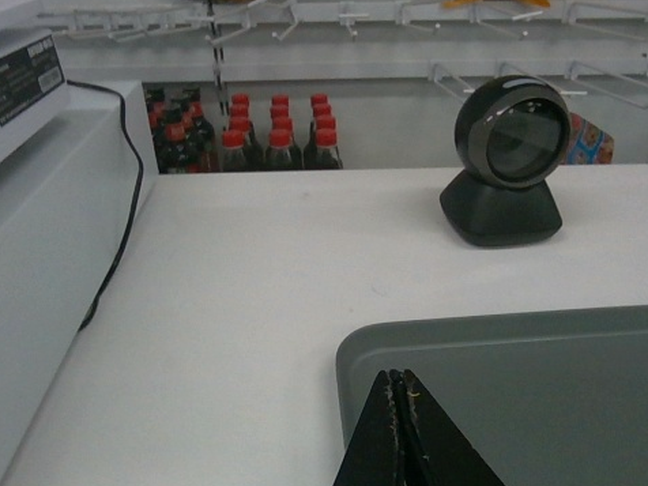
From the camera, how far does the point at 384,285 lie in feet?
1.396

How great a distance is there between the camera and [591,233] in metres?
0.490

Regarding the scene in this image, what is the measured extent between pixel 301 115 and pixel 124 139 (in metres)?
0.575

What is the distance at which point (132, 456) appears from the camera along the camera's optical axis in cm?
29.4

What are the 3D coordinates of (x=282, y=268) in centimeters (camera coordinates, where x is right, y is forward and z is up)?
(-3.4, 45.0, -2.1)

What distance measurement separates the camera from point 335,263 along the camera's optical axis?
0.455m

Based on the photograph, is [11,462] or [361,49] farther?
[361,49]

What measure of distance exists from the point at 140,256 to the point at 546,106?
356 mm

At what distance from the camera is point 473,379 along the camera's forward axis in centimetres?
33.0

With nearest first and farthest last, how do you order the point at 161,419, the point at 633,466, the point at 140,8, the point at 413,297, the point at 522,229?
1. the point at 633,466
2. the point at 161,419
3. the point at 413,297
4. the point at 522,229
5. the point at 140,8

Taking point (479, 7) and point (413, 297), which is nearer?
point (413, 297)

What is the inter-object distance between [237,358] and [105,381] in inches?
3.22

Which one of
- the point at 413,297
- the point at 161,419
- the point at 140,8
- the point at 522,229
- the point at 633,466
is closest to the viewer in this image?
the point at 633,466

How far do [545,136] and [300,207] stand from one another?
9.17 inches

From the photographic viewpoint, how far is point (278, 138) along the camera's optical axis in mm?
811

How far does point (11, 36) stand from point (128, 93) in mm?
157

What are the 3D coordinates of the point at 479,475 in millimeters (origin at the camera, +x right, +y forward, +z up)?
(21, 71, -31)

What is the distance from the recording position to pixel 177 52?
3.303 ft

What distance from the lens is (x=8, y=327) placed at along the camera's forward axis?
0.926 ft

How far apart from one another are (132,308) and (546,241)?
1.144 feet

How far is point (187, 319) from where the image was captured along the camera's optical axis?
0.394 m

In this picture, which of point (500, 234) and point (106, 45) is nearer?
point (500, 234)

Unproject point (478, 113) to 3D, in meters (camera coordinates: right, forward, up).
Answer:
(0.122, 0.436, 0.103)
